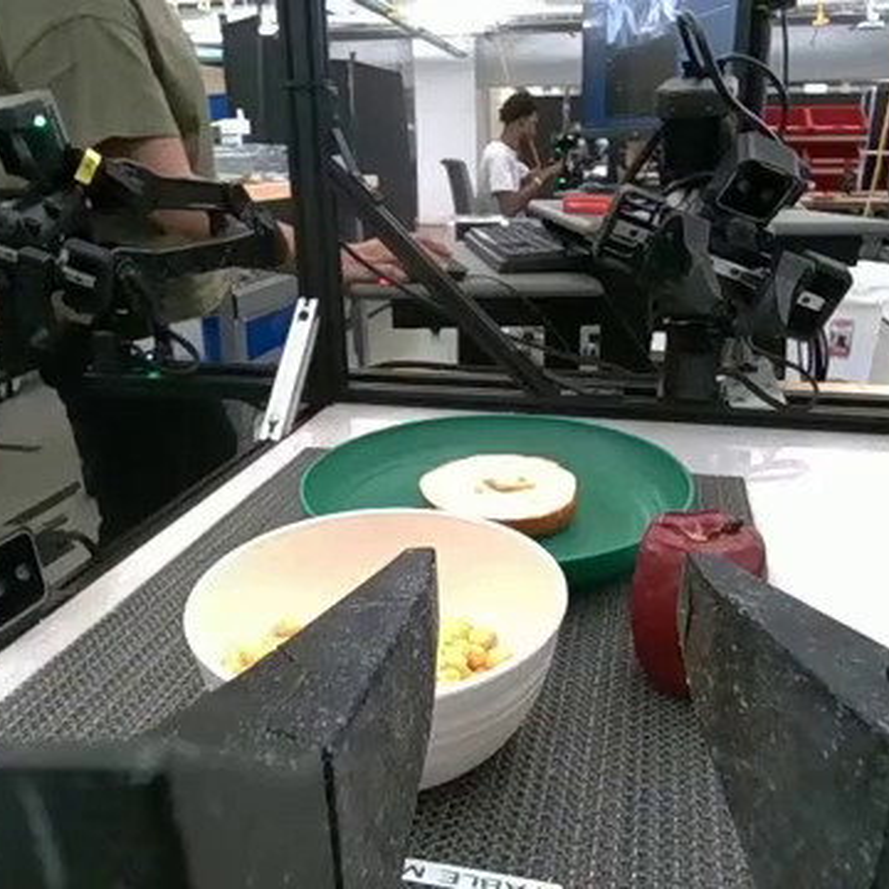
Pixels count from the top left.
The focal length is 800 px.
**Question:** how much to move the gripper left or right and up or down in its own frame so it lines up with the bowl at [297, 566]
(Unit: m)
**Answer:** 0.104 m to the left / 0.133 m down

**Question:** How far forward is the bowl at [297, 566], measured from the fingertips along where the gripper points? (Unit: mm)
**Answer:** 247 mm

